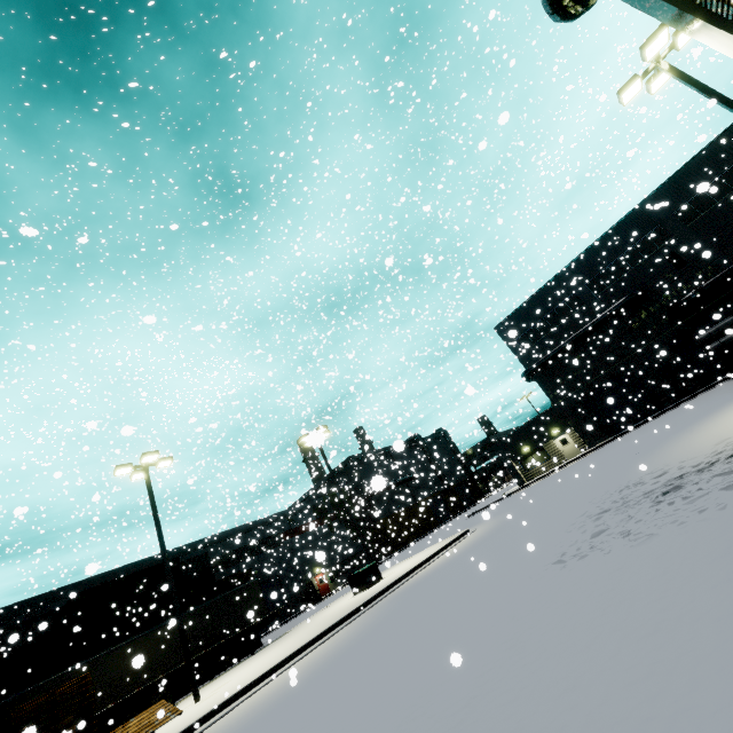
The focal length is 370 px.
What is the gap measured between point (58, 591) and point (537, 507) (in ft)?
124

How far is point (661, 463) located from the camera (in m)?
10.6

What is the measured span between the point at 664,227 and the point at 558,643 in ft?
124

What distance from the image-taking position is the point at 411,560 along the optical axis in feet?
73.9

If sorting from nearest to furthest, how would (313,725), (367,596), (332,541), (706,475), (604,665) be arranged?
1. (604,665)
2. (313,725)
3. (706,475)
4. (367,596)
5. (332,541)

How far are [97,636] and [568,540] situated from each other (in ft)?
93.3

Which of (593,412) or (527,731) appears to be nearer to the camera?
(527,731)

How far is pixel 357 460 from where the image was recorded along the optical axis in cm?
6141

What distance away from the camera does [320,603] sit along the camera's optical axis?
39.8 m

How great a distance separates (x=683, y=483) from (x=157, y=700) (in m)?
22.1

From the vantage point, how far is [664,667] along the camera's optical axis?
9.27 ft

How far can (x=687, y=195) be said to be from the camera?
29656 mm

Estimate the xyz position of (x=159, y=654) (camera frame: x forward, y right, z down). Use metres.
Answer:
(20.17, -11.38, 15.85)

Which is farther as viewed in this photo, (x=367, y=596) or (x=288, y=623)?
(x=288, y=623)

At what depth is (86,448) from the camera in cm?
737

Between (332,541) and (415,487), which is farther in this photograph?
(415,487)

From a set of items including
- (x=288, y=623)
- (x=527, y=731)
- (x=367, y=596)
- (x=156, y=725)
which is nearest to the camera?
(x=527, y=731)

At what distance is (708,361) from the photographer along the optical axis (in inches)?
1142

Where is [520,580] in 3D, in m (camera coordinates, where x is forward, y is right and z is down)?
(7.13, 3.00, 4.16)

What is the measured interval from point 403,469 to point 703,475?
205 feet

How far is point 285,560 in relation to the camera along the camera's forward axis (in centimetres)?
4331

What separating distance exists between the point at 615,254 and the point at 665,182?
251 inches

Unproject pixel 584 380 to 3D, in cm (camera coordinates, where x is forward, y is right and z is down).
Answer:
(3441, 2048, 134)
